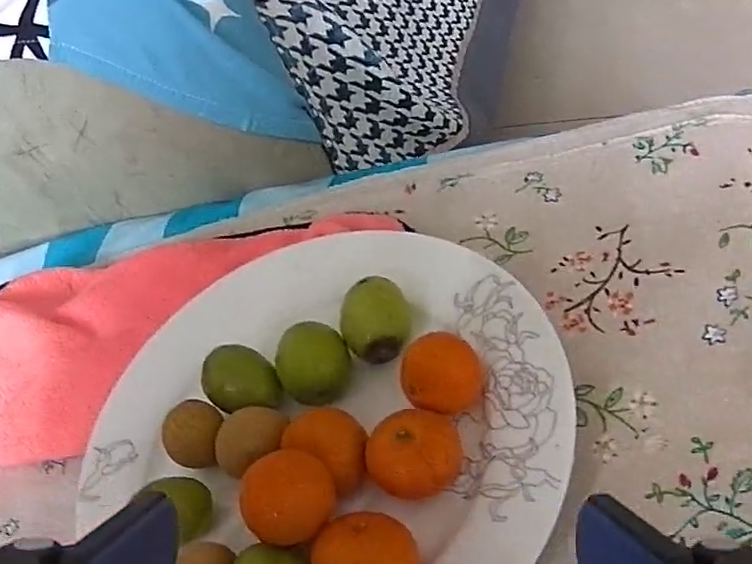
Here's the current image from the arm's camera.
1. Estimate the small orange at (288, 489)'s real width, not how big it looks in the image.
32 mm
2. Depth of the floral cloth at (688, 246) from the viewer?
288 mm
3. Say the depth of the white plate at (483, 534).
235 mm
